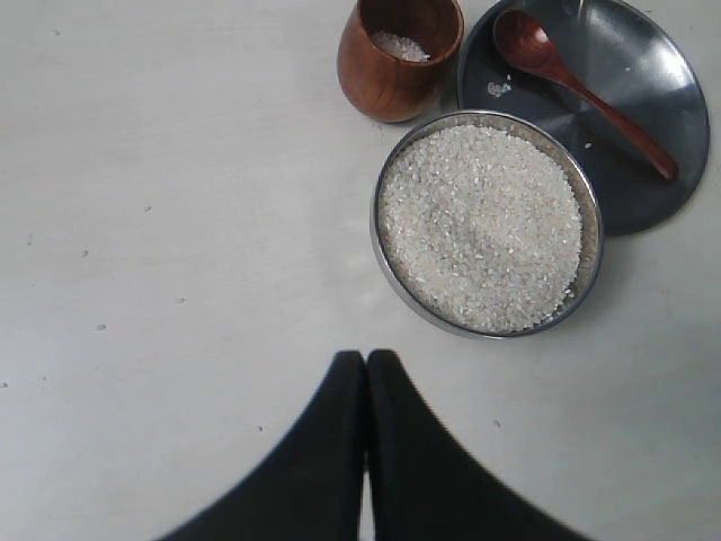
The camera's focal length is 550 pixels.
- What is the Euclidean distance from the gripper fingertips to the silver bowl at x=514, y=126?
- Approximately 265 mm
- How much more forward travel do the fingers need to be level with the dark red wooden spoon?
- Approximately 347 mm
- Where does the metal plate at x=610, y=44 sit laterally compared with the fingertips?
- Right 197 mm
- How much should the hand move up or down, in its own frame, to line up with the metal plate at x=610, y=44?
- Up 65 mm
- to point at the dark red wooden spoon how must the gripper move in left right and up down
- Right 121 mm, up 69 mm
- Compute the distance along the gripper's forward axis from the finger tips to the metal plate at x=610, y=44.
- Approximately 371 mm
